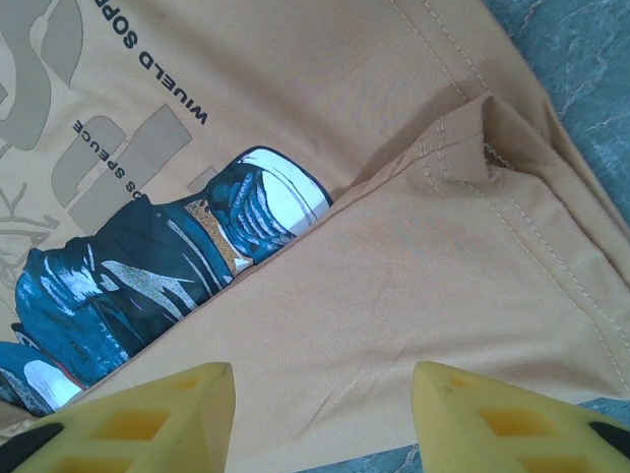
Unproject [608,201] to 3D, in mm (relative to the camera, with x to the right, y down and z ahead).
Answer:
(89, -11, 118)

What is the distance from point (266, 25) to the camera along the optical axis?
0.134 metres

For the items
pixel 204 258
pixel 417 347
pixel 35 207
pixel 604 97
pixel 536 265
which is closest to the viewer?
pixel 604 97

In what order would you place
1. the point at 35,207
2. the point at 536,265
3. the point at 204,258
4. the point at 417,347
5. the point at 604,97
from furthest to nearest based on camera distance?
1. the point at 35,207
2. the point at 204,258
3. the point at 417,347
4. the point at 536,265
5. the point at 604,97

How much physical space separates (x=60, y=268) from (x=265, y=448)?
6.23 inches

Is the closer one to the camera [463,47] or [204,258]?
[463,47]

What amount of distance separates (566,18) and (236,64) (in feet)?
0.341

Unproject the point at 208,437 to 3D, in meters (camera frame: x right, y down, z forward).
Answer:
(-0.020, 0.038, 0.076)

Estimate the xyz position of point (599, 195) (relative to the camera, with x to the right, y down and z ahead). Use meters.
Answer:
(0.087, -0.012, 0.119)

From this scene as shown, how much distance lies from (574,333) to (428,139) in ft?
0.284

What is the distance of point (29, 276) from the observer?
24.6cm

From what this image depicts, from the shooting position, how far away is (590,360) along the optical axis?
14.1 cm

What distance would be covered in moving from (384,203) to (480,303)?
0.052 m

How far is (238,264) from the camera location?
18.2 centimetres

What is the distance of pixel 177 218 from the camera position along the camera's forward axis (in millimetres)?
183

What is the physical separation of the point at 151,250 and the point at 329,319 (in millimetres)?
94

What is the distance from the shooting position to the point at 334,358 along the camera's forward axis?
0.605 feet

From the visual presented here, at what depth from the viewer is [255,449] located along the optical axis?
0.779 ft

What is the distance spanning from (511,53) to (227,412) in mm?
121

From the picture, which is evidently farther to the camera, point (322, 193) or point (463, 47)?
point (322, 193)

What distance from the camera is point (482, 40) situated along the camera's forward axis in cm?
11.3

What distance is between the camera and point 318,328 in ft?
0.593

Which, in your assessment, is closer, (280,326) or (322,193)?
(322,193)
